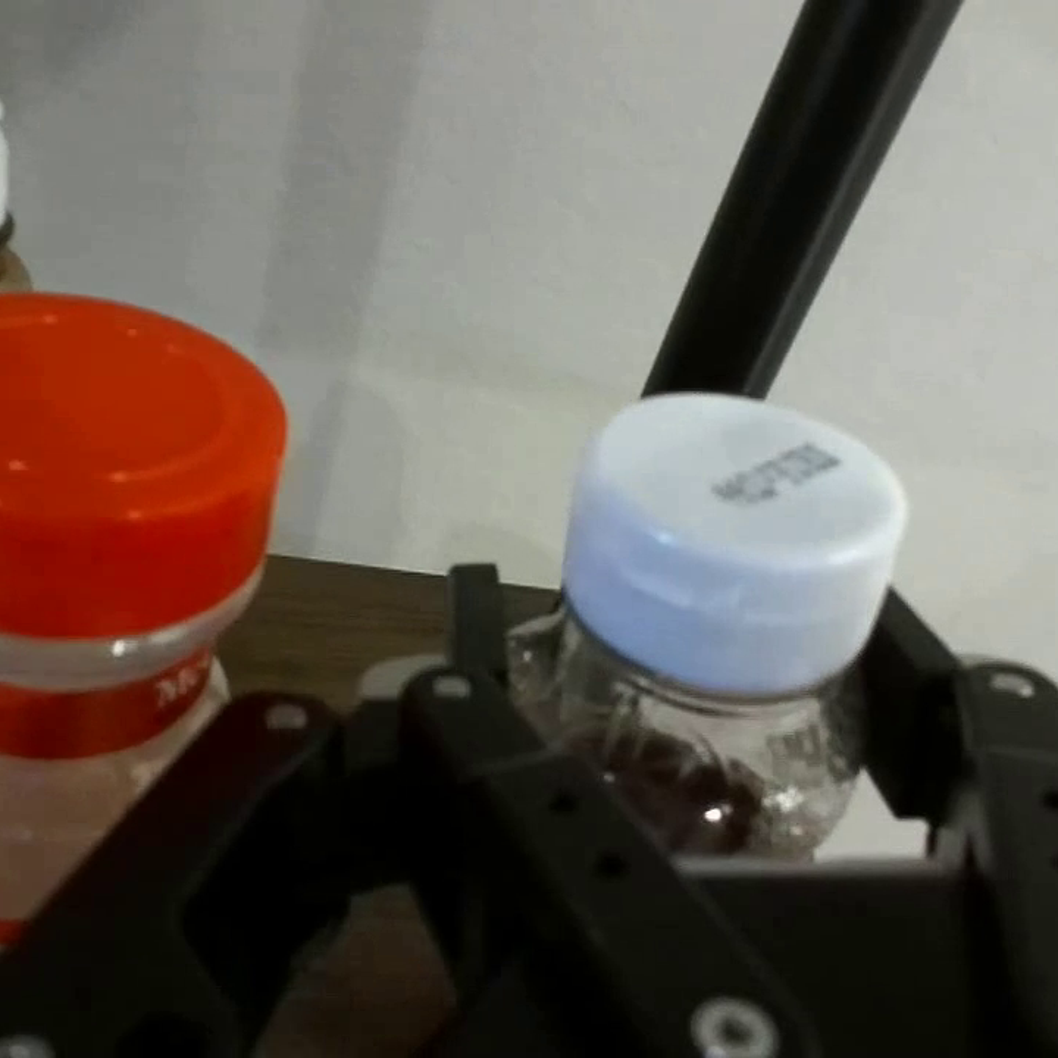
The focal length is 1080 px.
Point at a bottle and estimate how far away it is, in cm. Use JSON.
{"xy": [685, 681], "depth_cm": 14.0}
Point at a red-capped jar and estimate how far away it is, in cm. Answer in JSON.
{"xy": [59, 428], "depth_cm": 12.8}
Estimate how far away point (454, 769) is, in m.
0.106
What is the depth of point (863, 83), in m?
0.224
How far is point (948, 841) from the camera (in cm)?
11.5
